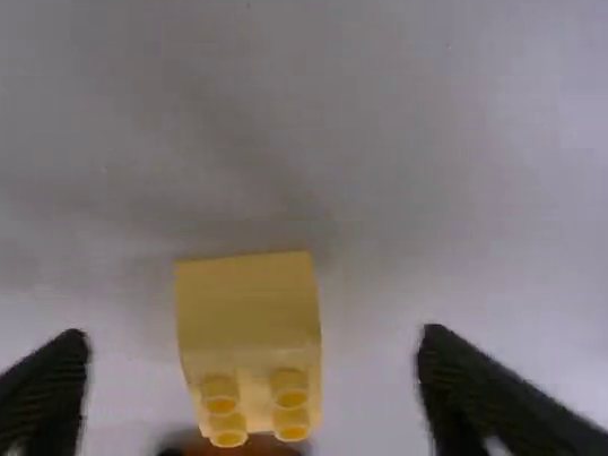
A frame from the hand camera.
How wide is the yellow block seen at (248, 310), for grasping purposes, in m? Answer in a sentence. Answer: The true width of the yellow block seen at (248, 310) is 0.030 meters.
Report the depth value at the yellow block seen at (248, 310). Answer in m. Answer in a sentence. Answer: The estimated depth of the yellow block seen at (248, 310) from the camera is 0.095 meters.
